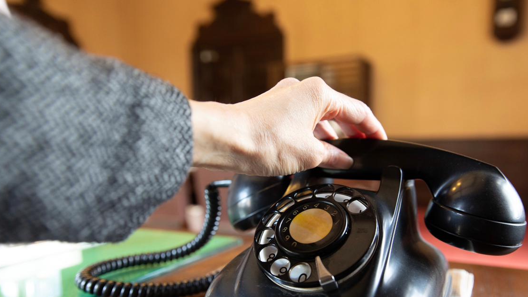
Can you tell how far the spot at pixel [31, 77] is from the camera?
30.4 cm
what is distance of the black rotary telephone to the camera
38.8 cm
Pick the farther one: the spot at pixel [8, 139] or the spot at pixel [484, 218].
the spot at pixel [484, 218]
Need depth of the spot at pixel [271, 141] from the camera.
41.9 cm
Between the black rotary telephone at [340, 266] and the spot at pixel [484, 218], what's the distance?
13.8 cm
